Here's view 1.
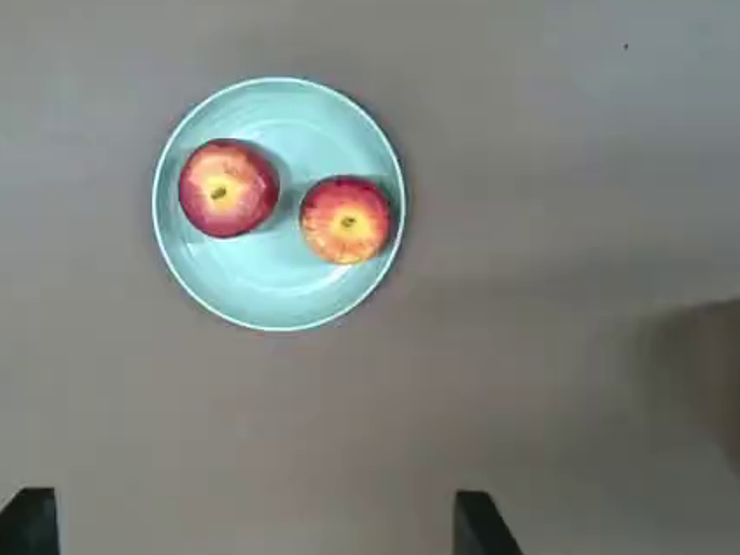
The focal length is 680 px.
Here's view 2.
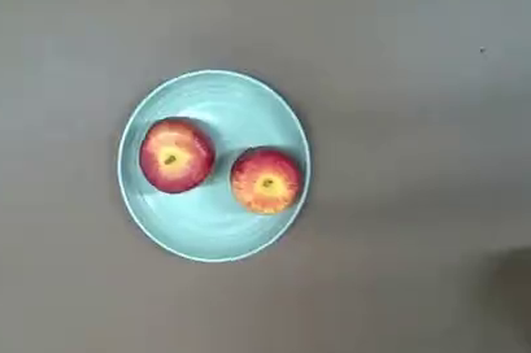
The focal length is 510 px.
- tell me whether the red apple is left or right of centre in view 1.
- left
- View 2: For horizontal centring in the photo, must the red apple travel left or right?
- right
